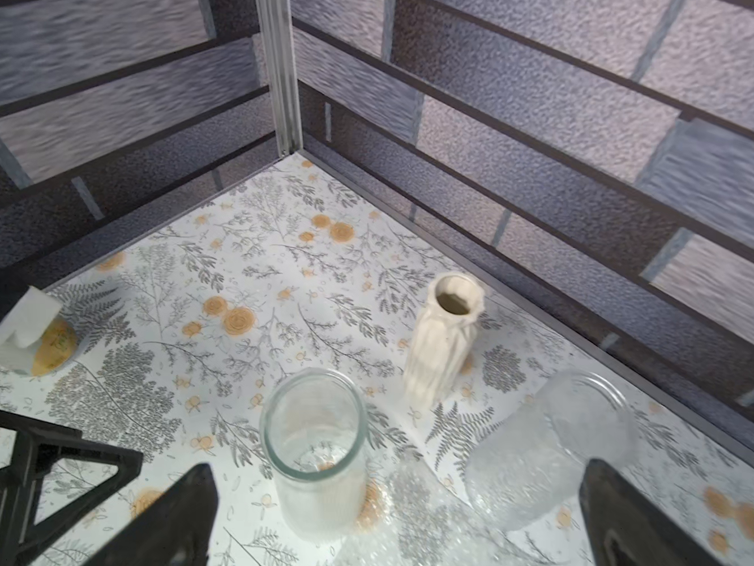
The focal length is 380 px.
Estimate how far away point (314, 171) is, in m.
0.696
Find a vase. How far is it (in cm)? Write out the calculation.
Position in the image: (444, 335)
Opposite edges: (413, 332), (469, 350)
Size in pixels = √((469 − 413)² + (350 − 332)²) = 59 px
Physical size ≈ 5.4 cm
Distance = focal length × physical size / size in pixels = 380 × 5.4 / 59 = 34.8 cm
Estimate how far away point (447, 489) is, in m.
0.406
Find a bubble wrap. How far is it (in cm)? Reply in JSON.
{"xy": [425, 552], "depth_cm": 37.1}
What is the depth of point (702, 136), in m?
0.359
